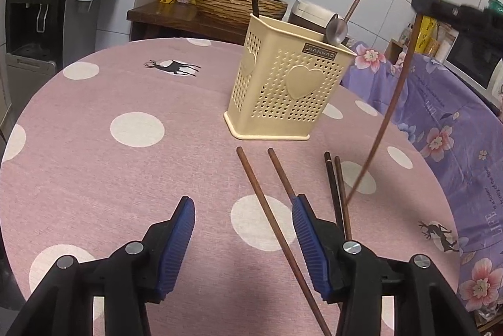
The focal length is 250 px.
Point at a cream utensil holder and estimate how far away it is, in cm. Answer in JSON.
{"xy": [288, 75], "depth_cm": 28.8}
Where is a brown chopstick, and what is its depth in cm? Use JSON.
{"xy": [255, 184], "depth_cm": 27.3}
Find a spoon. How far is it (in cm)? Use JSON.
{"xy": [338, 26], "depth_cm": 31.4}
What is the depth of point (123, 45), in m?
0.478
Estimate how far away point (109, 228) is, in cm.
18.1
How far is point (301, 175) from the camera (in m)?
0.315
